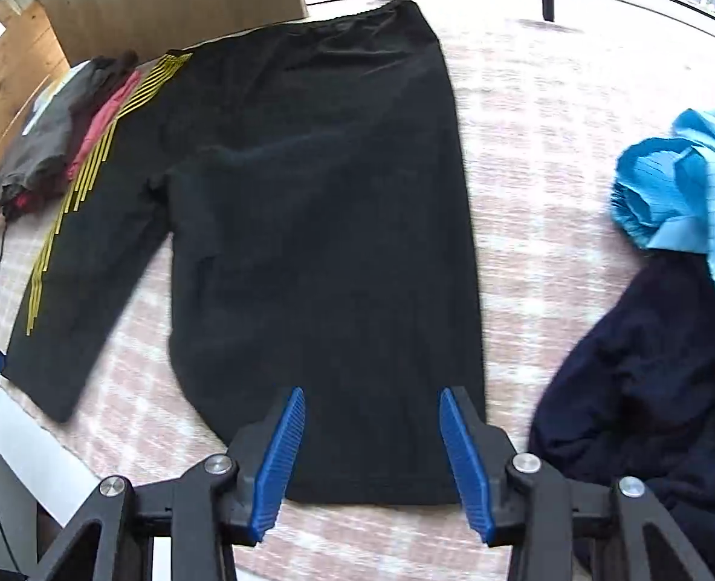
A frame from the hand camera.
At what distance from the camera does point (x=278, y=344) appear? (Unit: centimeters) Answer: I'd say 21.3 centimeters.
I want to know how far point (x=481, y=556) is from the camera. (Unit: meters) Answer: It's 0.145 meters away.
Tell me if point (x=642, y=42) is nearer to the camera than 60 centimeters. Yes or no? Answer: Yes.
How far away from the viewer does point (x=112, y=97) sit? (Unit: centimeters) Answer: Estimated at 40.5 centimeters.
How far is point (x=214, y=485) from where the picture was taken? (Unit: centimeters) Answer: About 6.6 centimeters from the camera.
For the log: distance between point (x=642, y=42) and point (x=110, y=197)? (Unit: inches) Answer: Just about 24.0 inches.
